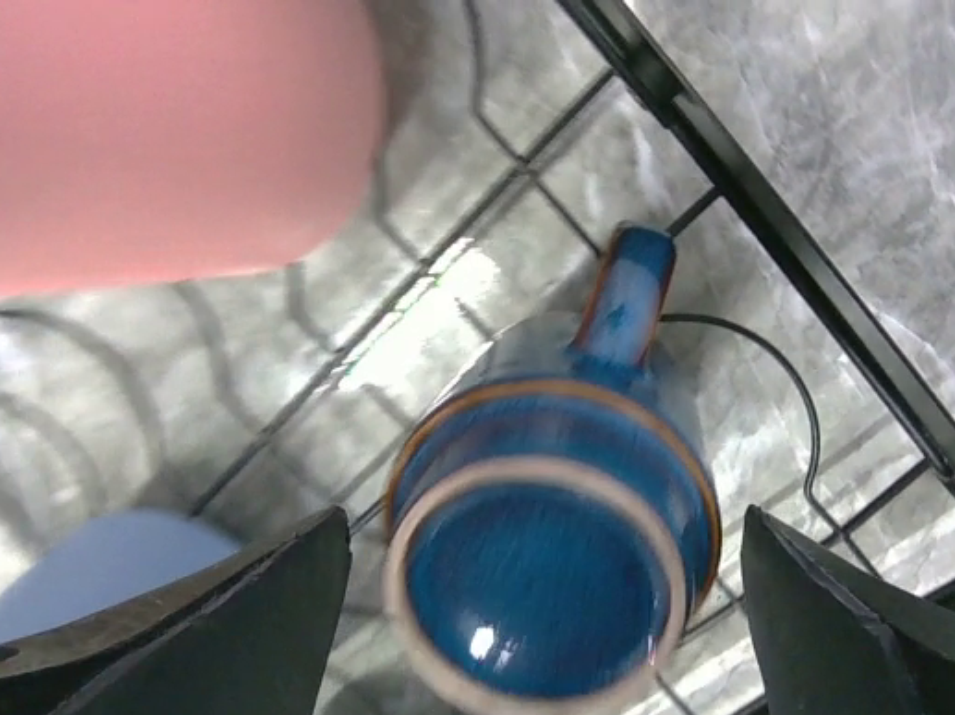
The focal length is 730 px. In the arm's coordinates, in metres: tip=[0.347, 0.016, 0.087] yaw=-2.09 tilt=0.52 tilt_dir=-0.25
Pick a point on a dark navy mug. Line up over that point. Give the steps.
Dark navy mug: at (549, 564)
Going straight down, the gripper lands at: (541, 529)
Error right in the image ≈ 0.008 m
Error up in the image ≈ 0.010 m, after correcting for the viewing angle (in raw pixels, the point is below the landing spot)
Image right, in the arm's axes = (cos(yaw), sin(yaw)) = (cos(-2.09), sin(-2.09)) = (-0.496, -0.868)
Image up, in the arm's axes = (-sin(yaw), cos(yaw)) = (0.868, -0.496)
Move = error right · image right + error up · image up = 0.008 · (-0.496, -0.868) + 0.010 · (0.868, -0.496) = (0.005, -0.012) m
Goal = tip + move = (0.347, 0.016) + (0.005, -0.012) = (0.352, 0.004) m
Distance to move = √(0.005² + (-0.012)²) = 0.013 m
Already lined up (within 0.02 m)? 0.013 < 0.02, so yes
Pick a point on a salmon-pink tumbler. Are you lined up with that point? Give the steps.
Salmon-pink tumbler: at (152, 139)
Going straight down, the gripper lands at: (541, 529)
Error right in the image ≈ -0.052 m
Error up in the image ≈ 0.075 m
Image right, in the arm's axes = (cos(yaw), sin(yaw)) = (cos(-2.09), sin(-2.09)) = (-0.496, -0.868)
Image up, in the arm's axes = (-sin(yaw), cos(yaw)) = (0.868, -0.496)
Move = error right · image right + error up · image up = -0.052 · (-0.496, -0.868) + 0.075 · (0.868, -0.496) = (0.091, 0.008) m
Goal = tip + move = (0.347, 0.016) + (0.091, 0.008) = (0.438, 0.024) m
Distance to move = √(0.091² + 0.008²) = 0.091 m
Lined up (within 0.02 m)? 0.091 ≥ 0.02, so no
